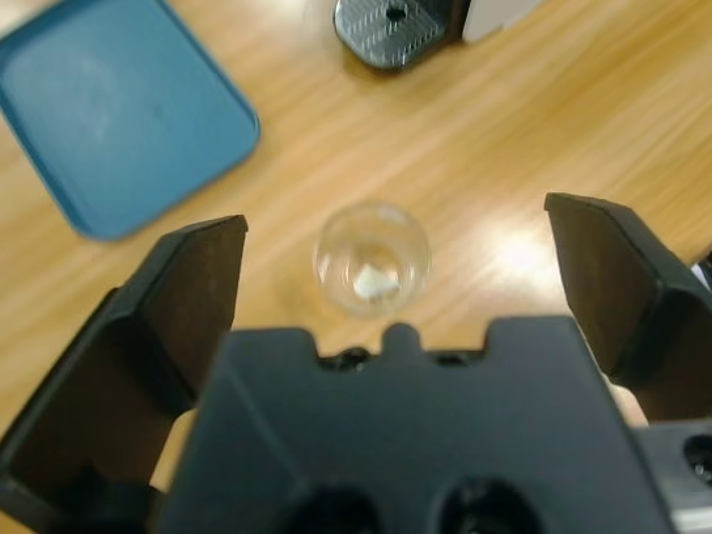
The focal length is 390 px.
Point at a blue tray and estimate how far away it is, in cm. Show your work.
Position in the image: (124, 115)
Endpoints: (30, 159), (201, 48)
Apparent size = √((201 - 30)² + (159 - 48)²) = 204 px
True size ≈ 16.9 cm
Distance = focal length × true size / apparent size = 390 × 16.9 / 204 = 32.3 cm
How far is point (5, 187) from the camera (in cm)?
31.3
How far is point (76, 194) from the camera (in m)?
0.316
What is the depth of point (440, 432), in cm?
4.6
